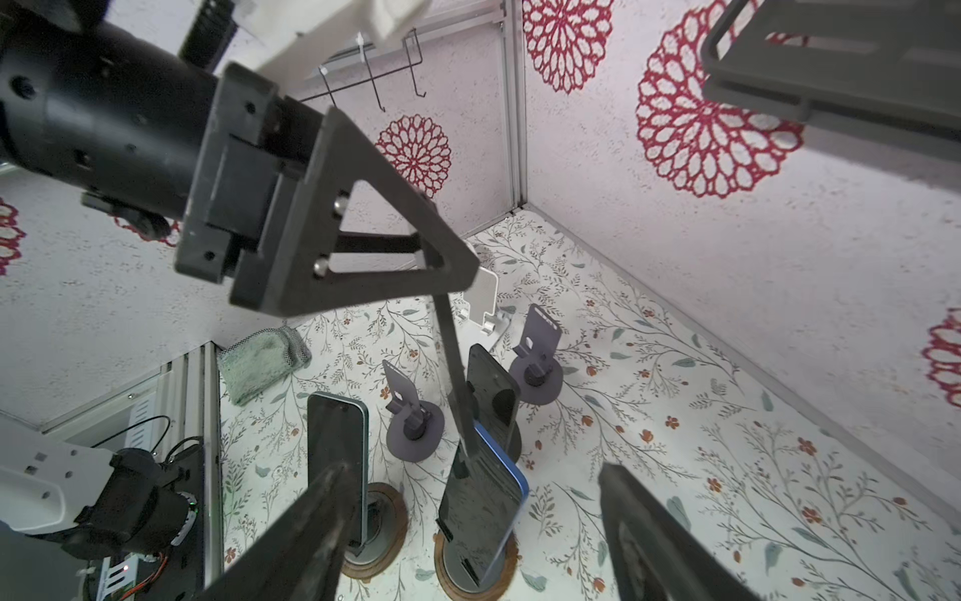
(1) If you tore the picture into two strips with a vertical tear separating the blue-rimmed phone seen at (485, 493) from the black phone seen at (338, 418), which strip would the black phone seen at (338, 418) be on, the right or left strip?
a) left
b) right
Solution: a) left
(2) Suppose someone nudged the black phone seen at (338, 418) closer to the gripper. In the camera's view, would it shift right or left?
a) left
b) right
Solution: b) right
